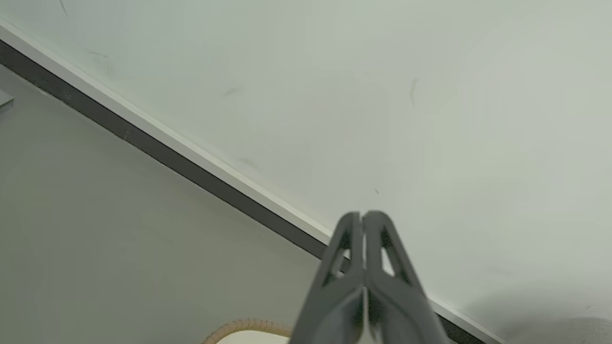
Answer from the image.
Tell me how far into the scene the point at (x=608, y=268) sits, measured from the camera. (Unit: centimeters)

67.3

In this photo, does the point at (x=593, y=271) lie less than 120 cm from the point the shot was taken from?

Yes

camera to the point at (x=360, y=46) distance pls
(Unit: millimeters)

565

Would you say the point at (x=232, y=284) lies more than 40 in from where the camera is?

No

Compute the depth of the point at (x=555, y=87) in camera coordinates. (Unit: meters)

0.531

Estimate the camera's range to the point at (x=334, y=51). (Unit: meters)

0.577

